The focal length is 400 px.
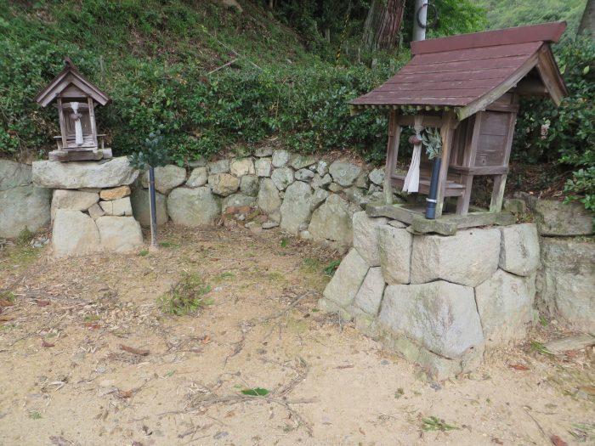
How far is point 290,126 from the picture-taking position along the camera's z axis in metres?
6.14

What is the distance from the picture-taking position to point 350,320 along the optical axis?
13.4 feet

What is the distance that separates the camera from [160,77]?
6.00 meters

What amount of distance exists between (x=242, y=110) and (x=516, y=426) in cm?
529

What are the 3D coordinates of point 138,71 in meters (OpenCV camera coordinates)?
(-2.43, -2.31, 6.16)

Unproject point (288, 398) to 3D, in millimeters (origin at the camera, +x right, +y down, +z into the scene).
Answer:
(-69, 1357, 3131)

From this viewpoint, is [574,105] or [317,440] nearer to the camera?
[317,440]

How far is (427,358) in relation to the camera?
3445 mm

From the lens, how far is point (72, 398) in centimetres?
306

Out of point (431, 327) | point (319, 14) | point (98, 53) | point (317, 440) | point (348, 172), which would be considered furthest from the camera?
point (319, 14)

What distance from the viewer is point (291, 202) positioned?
618cm

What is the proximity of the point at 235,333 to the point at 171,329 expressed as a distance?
2.06ft

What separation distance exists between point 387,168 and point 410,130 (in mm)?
1010

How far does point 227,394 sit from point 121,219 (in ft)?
10.8

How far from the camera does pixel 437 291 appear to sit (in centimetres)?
342

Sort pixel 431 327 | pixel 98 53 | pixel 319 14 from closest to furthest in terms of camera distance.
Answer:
1. pixel 431 327
2. pixel 98 53
3. pixel 319 14

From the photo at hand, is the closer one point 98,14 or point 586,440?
point 586,440

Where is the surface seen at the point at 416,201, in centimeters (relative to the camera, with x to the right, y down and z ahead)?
(128, -23, 435)

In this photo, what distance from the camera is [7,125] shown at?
17.7ft

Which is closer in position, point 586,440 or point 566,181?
point 586,440

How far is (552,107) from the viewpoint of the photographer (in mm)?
3818

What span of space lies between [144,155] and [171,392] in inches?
126

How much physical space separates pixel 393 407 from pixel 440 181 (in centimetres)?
182
